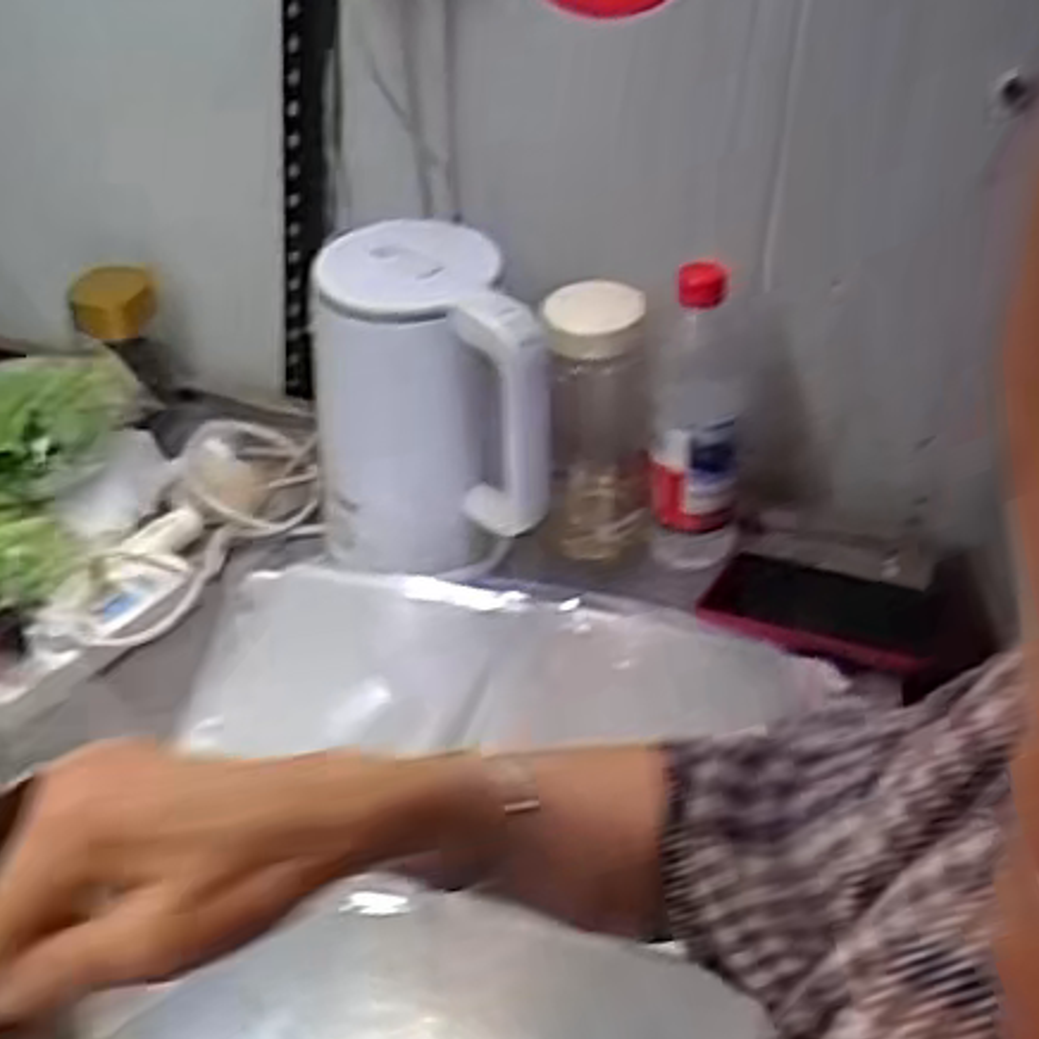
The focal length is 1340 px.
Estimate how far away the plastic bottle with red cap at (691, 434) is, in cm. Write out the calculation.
Edge pixels: (704, 259), (691, 570)
Physical size: about 21.5 cm
Size in the image = sqrt((704 - 691)^2 + (570 - 259)^2) = 311 px
Depth = focal length * physical size / size in the image = 1340 * 21.5 / 311 = 92.6 cm
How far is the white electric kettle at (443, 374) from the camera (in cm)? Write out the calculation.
Edge pixels: (422, 218), (441, 576)
Physical size: about 25.4 cm
Size in the image = sqrt((441 - 422)^2 + (576 - 218)^2) = 359 px
Depth = focal length * physical size / size in the image = 1340 * 25.4 / 359 = 94.8 cm
